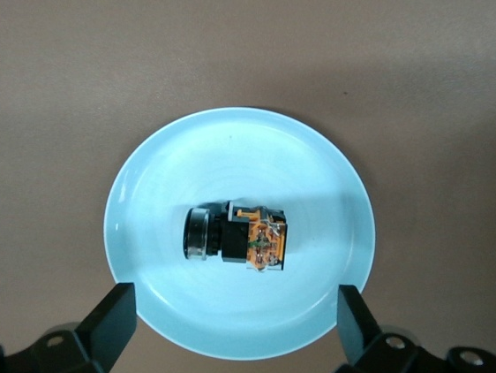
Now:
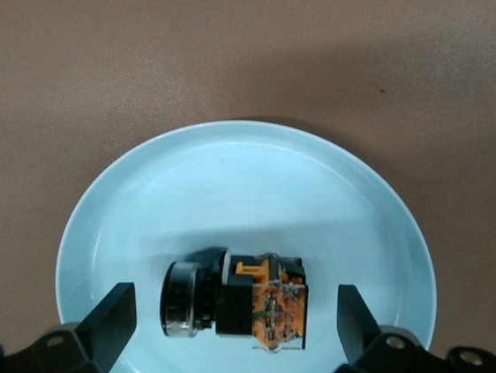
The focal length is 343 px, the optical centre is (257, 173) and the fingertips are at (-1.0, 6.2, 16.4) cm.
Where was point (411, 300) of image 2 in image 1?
[358, 244]
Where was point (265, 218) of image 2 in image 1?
[259, 180]
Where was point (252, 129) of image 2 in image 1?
[253, 114]
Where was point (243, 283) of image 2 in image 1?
[242, 220]
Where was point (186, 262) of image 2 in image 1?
[201, 208]
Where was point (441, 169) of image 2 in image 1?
[385, 151]
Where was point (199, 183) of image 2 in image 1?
[213, 152]
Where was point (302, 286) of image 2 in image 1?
[283, 224]
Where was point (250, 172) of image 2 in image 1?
[250, 146]
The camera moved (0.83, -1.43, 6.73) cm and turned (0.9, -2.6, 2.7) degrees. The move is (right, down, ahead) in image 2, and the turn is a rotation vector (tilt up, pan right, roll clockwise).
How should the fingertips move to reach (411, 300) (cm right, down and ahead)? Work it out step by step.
Match in image 1: (358, 244)
Lens distortion: small
Without the rotation = (358, 244) rotated by (-0.9, 2.6, -2.7) degrees = (379, 245)
Shift in y = 245 - 300 = -55 px
Pixels from centre = 245 - 173 = 72 px
Depth = (focal length * move down - pixels from centre * move ahead) / shift = (343 * (-1.43) - 72 * 6.73) / (-55) = (-490.49 - 484.56) / (-55) = -975.05 / (-55) = 17.7 cm
Right of the camera = (x - centre x) * depth / focal length = (411 - 257) * 17.7 / 343 = 7.9 cm
Down from the camera = (y - centre y) * depth / focal length = (300 - 173) * 17.7 / 343 = 6.6 cm
From the fingertips = (right, down, depth) - fingertips = (7.9, 6.6, 17.7) - (-1.0, 6.2, 16.4) = (8.9, 0.4, 1.3) cm
Between the fingers? no
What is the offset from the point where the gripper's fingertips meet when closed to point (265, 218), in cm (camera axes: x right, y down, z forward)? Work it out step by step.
Match in image 1: (259, 180)
Lens distortion: small
Without the rotation = (259, 180) rotated by (-0.9, 2.6, -2.7) degrees = (275, 185)
Shift in y = 185 - 218 = -33 px
Pixels from centre = 185 - 173 = 12 px
Depth = (focal length * move down - pixels from centre * move ahead) / shift = (343 * (-1.43) - 12 * 6.73) / (-33) = (-490.49 - 80.76) / (-33) = -571.25 / (-33) = 17.3 cm
Right of the camera = (x - centre x) * depth / focal length = (265 - 257) * 17.3 / 343 = 0.4 cm
Down from the camera = (y - centre y) * depth / focal length = (218 - 173) * 17.3 / 343 = 2.3 cm
From the fingertips = (right, down, depth) - fingertips = (0.4, 2.3, 17.3) - (-1.0, 6.2, 16.4) = (1.4, -3.9, 0.9) cm
Between the fingers? no
